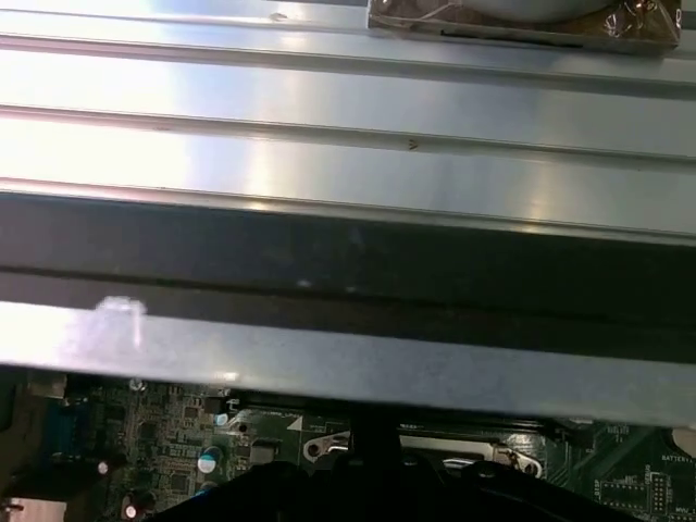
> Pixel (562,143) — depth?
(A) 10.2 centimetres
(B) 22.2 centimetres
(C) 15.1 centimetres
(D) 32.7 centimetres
B
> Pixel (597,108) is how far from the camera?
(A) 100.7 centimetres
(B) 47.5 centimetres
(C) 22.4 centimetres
C
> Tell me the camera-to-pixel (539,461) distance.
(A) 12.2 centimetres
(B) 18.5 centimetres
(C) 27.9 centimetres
B
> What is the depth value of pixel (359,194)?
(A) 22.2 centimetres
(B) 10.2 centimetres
A
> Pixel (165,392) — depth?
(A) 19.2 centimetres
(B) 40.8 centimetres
A
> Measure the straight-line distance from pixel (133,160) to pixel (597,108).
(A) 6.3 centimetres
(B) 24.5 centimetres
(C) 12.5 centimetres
B
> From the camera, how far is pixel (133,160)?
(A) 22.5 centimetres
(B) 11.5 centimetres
A
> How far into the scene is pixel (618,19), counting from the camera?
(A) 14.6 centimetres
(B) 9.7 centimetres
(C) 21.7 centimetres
C
